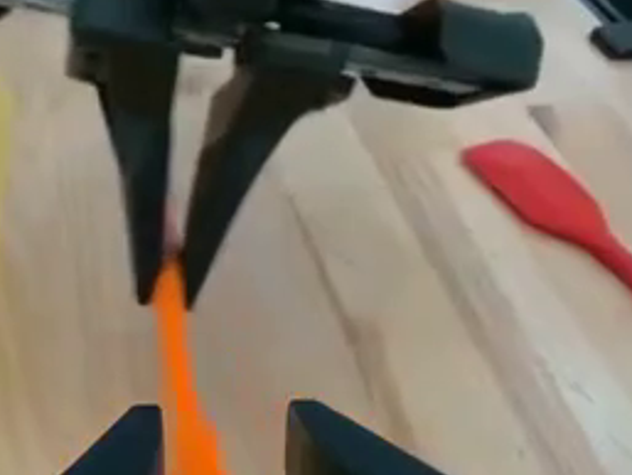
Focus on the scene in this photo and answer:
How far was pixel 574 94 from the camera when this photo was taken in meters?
0.452

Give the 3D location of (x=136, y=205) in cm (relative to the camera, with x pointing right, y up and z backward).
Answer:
(-5.0, 0.9, -21.7)

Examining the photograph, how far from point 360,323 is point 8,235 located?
0.139m

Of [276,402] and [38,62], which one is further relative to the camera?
[38,62]

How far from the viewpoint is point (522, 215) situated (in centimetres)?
36.8

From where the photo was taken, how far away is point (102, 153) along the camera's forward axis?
343 mm

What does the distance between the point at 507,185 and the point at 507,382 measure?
0.109 m

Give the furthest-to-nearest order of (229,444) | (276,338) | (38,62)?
1. (38,62)
2. (276,338)
3. (229,444)

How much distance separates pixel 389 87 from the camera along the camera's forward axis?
27.3 cm

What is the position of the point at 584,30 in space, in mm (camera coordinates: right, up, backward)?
(148, 117, -505)

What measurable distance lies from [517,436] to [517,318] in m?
0.055

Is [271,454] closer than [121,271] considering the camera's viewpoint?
Yes

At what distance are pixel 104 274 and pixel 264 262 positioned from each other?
0.063 m

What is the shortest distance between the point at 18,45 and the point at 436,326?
0.246m

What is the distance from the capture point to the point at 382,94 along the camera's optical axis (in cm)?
28.0

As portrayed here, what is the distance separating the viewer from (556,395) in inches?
11.80

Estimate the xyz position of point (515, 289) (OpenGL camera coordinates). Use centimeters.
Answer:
(7.5, -2.1, -33.4)

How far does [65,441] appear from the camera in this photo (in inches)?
9.43

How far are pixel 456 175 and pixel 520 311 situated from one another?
0.262 ft

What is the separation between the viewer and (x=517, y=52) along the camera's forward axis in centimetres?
23.2

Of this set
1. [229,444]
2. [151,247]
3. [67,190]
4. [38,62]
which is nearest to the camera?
[151,247]

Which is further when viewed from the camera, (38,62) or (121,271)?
(38,62)

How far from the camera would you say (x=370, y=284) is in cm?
31.9
